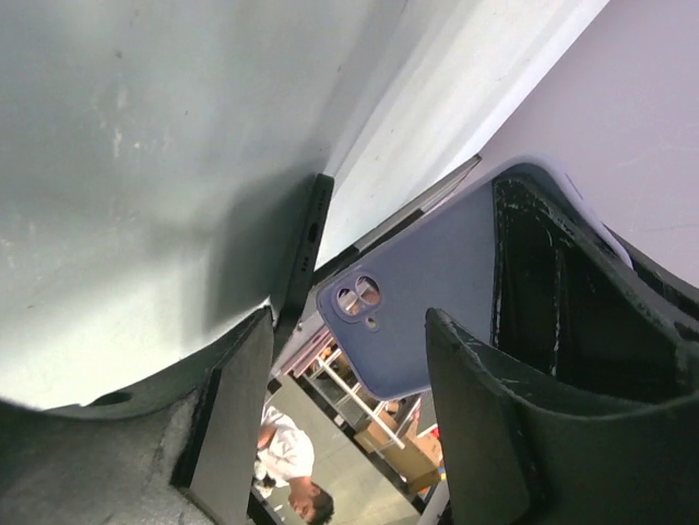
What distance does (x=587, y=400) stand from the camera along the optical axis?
0.068 m

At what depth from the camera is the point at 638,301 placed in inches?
5.37

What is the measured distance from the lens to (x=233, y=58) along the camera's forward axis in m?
0.091

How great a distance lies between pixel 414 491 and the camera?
465.1 centimetres

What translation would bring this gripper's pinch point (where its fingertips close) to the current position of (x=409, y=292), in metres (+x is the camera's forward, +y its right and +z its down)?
(0.059, 0.029, -0.005)

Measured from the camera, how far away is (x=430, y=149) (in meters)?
0.337

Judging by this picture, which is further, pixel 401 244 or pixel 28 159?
pixel 401 244

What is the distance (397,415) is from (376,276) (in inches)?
191.24

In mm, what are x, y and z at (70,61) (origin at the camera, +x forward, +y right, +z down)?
(64, -43, -31)

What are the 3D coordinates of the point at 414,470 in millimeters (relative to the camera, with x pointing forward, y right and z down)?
(4660, 670, 2250)

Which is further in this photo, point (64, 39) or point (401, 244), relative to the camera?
point (401, 244)

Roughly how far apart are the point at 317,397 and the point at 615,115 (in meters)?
4.585

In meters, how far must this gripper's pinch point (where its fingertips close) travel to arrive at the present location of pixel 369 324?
0.081

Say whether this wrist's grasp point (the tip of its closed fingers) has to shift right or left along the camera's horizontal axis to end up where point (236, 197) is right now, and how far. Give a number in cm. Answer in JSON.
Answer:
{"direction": "left", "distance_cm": 3.7}

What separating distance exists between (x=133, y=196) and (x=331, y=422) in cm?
499.0

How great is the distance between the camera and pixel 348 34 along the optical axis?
11.9cm

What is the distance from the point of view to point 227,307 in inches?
9.41

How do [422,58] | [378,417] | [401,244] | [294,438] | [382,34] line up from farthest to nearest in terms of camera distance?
[378,417] → [294,438] → [401,244] → [422,58] → [382,34]

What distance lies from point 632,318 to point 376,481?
201.59 inches

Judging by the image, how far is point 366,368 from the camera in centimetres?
23.7

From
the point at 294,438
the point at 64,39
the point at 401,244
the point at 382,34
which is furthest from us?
the point at 294,438

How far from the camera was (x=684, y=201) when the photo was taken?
58.7 centimetres

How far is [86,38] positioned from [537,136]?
0.693 metres

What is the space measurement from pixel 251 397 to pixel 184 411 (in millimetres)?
46

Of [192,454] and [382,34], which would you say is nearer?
[192,454]

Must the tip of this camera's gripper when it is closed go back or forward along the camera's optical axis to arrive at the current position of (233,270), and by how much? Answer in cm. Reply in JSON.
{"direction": "forward", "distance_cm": 4.6}

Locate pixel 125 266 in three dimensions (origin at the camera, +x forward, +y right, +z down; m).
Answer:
(0.121, -0.065, 0.000)
